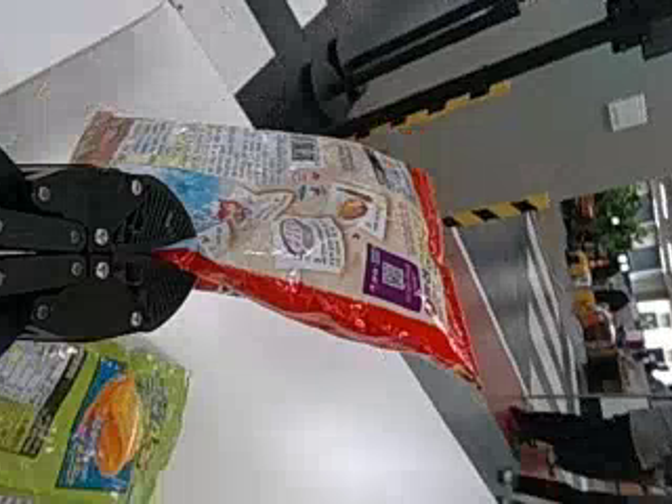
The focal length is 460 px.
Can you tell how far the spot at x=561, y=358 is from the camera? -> 7.162 m
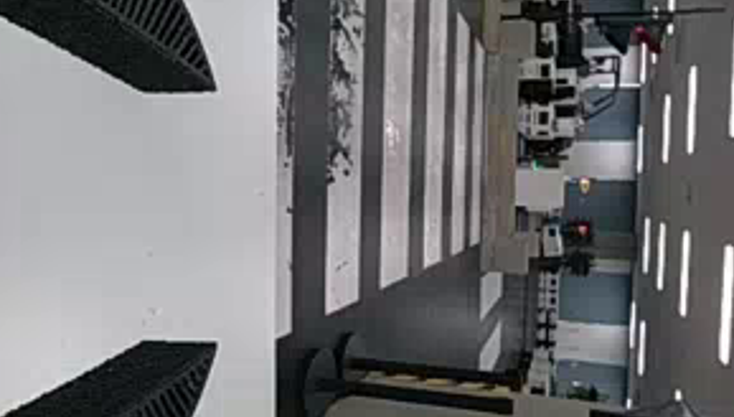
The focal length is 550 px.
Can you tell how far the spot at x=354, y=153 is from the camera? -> 2.871 m
